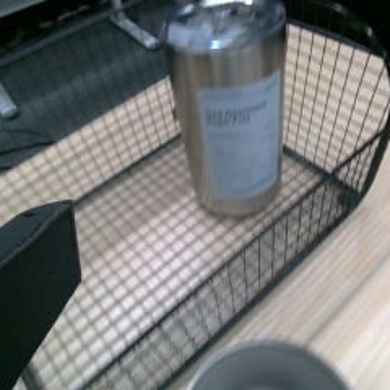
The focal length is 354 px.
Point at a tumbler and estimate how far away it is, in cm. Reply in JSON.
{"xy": [231, 104], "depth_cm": 23.6}
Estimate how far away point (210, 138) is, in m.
0.264
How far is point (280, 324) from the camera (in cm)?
28.0
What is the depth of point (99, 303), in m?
0.302
